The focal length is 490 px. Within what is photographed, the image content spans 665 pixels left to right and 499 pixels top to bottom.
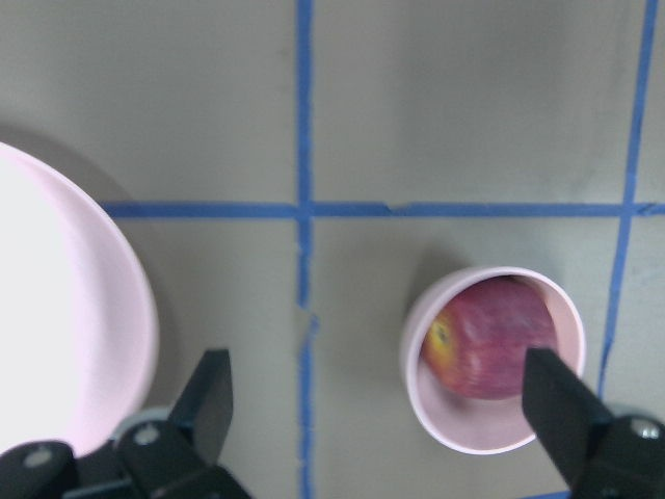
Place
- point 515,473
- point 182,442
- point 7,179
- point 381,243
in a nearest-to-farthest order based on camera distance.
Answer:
point 182,442
point 7,179
point 381,243
point 515,473

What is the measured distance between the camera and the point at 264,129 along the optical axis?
0.28m

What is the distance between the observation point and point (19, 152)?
0.770ft

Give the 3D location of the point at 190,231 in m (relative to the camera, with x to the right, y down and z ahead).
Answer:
(-0.087, -0.010, 0.283)

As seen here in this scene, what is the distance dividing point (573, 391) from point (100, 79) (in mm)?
261

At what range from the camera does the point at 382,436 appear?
34.1cm

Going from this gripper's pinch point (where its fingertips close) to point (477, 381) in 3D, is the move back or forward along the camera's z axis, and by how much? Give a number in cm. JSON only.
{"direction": "forward", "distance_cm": 12.1}

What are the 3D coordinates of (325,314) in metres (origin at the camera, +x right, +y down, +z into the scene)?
(-0.010, 0.043, 0.313)

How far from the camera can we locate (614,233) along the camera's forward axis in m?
0.35

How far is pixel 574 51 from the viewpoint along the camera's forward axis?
316mm

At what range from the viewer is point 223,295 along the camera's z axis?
295 mm

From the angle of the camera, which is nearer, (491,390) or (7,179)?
(7,179)

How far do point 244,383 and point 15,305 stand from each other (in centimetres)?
13.7

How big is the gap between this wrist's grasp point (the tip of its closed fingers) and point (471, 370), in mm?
139

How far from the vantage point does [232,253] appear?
0.956ft

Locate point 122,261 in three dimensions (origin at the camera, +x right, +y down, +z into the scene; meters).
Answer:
(-0.119, 0.007, 0.264)

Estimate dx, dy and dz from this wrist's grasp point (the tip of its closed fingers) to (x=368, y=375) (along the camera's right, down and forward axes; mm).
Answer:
(7, 48, 170)

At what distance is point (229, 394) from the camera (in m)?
0.14

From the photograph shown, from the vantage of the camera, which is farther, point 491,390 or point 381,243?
point 381,243

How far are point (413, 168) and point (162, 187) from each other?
150mm

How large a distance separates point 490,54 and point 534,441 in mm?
284

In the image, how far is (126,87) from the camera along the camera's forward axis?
0.854 ft

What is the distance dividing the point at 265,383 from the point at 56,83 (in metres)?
0.21

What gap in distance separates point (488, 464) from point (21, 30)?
0.41 m

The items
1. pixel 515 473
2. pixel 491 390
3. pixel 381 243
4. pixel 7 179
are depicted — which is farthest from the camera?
pixel 515 473

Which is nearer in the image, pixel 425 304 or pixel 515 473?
pixel 425 304

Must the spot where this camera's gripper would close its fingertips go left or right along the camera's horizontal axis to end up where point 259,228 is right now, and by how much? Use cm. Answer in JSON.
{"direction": "left", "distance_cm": 6.1}
